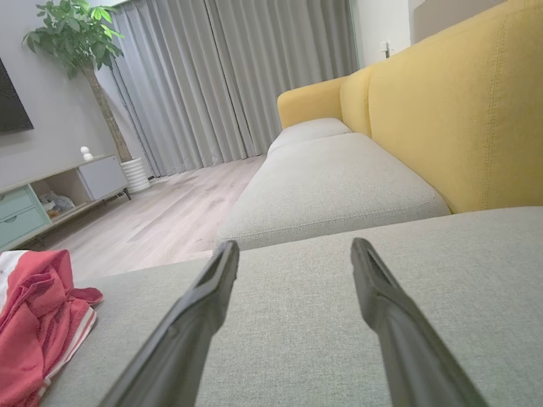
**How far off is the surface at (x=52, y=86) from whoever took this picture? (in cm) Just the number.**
276.0

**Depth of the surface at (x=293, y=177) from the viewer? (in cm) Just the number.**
85.2

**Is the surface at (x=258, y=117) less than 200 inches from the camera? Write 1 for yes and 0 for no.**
1

